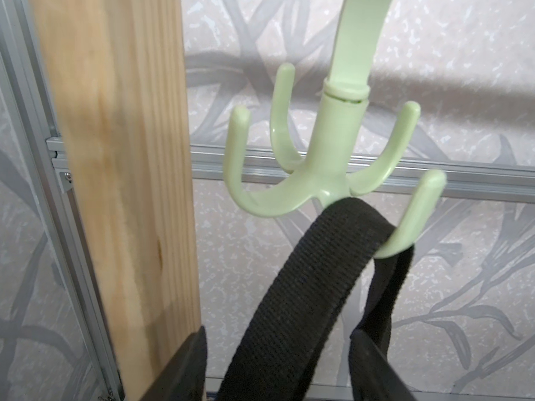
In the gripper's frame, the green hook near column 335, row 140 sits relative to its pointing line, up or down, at 5.7 cm up.
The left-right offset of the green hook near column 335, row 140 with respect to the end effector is 1.9 cm right.
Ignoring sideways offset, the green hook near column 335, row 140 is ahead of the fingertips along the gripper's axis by 2.8 cm.
